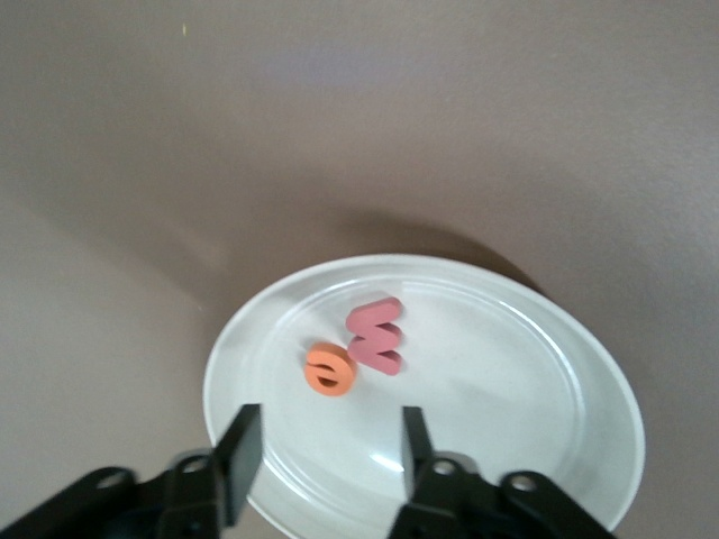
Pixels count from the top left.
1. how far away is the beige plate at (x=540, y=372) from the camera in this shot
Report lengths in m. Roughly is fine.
0.19 m
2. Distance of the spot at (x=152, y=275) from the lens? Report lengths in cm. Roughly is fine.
22 cm
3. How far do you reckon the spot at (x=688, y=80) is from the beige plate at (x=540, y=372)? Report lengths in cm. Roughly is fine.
12 cm
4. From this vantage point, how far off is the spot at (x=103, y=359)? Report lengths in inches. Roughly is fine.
10 in
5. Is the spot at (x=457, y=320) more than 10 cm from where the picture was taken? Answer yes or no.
Yes
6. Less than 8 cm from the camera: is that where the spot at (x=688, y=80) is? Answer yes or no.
No
